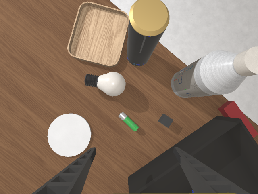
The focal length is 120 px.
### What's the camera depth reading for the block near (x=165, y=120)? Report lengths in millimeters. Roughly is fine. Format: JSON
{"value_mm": 259}

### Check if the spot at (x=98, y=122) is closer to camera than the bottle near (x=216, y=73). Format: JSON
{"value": false}

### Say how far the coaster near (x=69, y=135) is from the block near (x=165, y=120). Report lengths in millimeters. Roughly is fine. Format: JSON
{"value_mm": 213}

